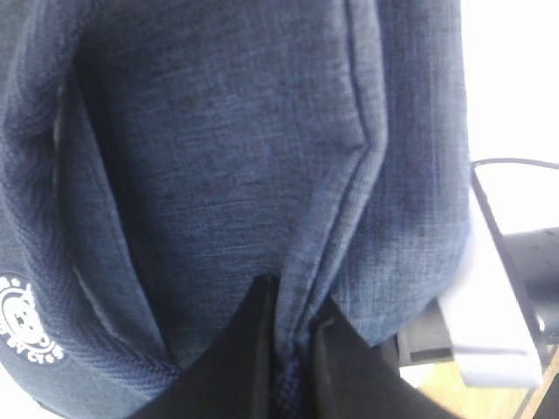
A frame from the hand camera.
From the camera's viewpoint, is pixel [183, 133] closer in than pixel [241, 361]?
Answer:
No
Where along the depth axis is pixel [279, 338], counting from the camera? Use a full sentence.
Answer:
Pixel [279, 338] appears at a camera distance of 3.6 inches.
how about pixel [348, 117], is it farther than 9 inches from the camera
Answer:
No
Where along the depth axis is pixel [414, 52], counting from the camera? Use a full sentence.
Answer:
Pixel [414, 52] appears at a camera distance of 3.9 inches.
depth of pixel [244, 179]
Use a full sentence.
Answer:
The range from the camera to pixel [244, 179] is 4.4 inches.
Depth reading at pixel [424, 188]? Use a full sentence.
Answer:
The distance from the camera to pixel [424, 188] is 4.3 inches.
